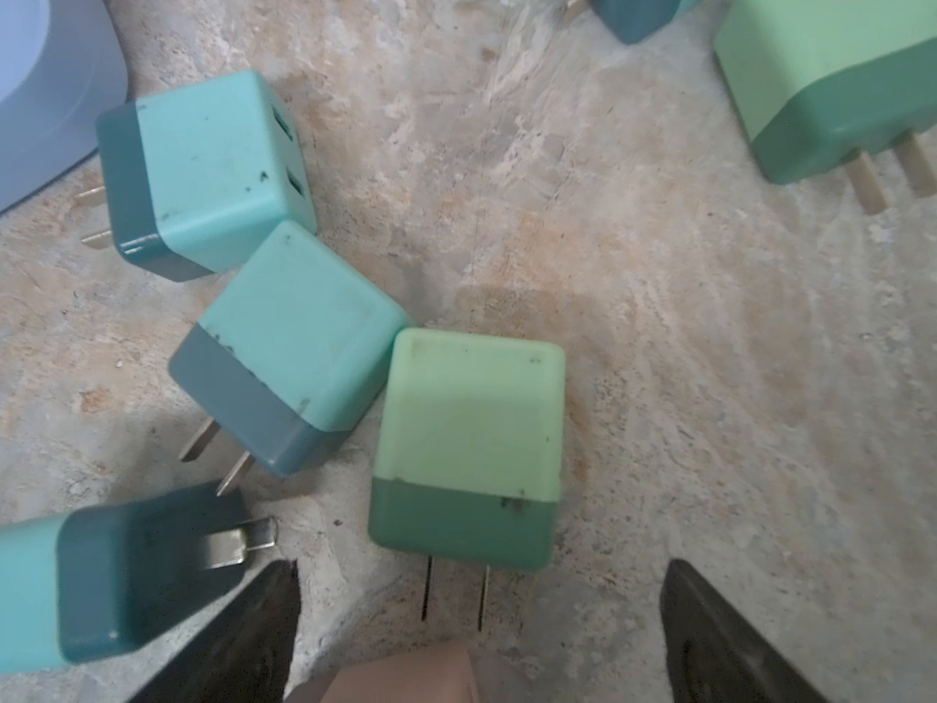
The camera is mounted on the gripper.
Left or right: which way must the jaws travel to line up with the teal plug at [72, 586]?
left
Does the direction the gripper faces take it within 2 inches of the light green plug at [469, 445]?
Yes.
